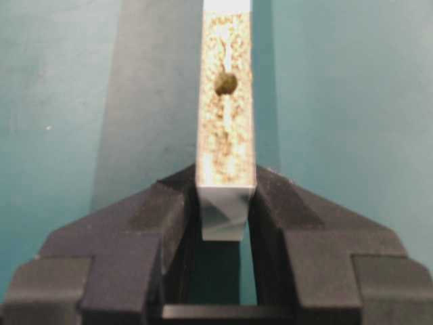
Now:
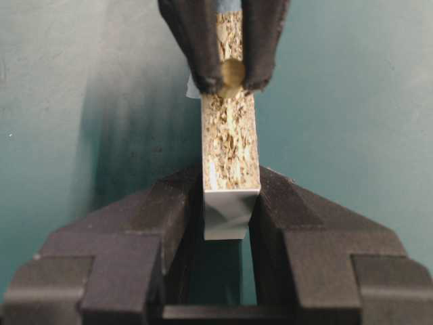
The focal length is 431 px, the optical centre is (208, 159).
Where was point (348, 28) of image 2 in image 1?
[351, 36]
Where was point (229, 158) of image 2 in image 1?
[223, 154]
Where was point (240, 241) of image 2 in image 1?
[240, 242]
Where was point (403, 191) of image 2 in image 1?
[403, 198]
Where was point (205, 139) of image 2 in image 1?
[200, 134]
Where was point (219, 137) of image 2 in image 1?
[215, 133]
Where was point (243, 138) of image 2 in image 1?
[238, 135]
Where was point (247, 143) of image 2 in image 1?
[243, 140]
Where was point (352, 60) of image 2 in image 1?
[355, 68]
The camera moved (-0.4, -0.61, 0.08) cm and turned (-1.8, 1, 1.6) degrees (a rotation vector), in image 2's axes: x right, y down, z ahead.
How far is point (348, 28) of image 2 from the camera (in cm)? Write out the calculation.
Same point in image 1: (351, 36)
Lens distortion: small
Corrected for the turn = (351, 36) rotated by (1.8, -1, -1.6) degrees = (340, 18)
Shift in y = 18 − 28 = -10 px
Pixels from centre = 18 − 159 = -141 px
Depth = (focal length × move down − pixels from centre × move ahead) / shift = (431 × (-0.61) − (-141) × 0.08) / (-10) = (-262.91 − (-11.28)) / (-10) = -251.63 / (-10) = 25.2 cm
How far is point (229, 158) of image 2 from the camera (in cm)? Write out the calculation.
Same point in image 1: (223, 154)
Lens distortion: small
Corrected for the turn = (223, 154) rotated by (1.8, -1, -1.6) degrees = (215, 140)
Shift in y = 140 − 158 = -18 px
Pixels from centre = 140 − 159 = -19 px
Depth = (focal length × move down − pixels from centre × move ahead) / shift = (431 × (-0.61) − (-19) × 0.08) / (-18) = (-262.91 − (-1.52)) / (-18) = -261.39 / (-18) = 14.5 cm
